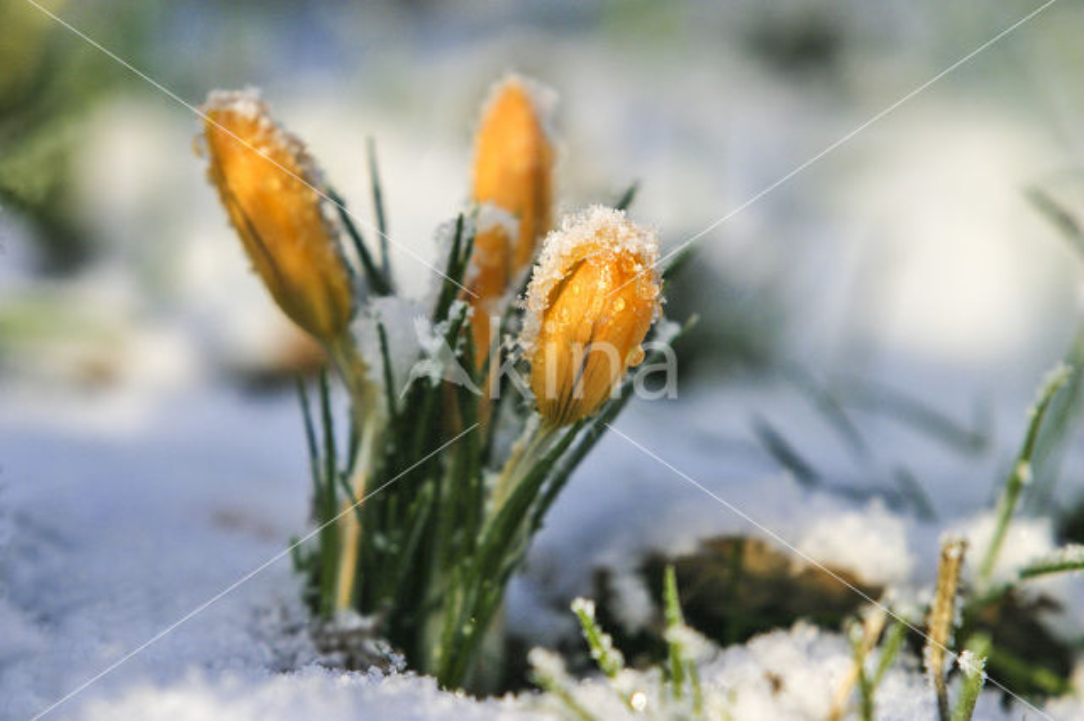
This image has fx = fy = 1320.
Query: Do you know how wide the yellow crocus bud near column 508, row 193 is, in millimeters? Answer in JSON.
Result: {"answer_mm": 10}
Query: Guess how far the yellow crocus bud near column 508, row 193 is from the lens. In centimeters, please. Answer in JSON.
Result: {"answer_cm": 17.1}
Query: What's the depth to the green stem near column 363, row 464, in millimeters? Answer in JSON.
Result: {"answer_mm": 169}
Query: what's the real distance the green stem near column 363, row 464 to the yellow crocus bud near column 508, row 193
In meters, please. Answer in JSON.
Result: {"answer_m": 0.039}
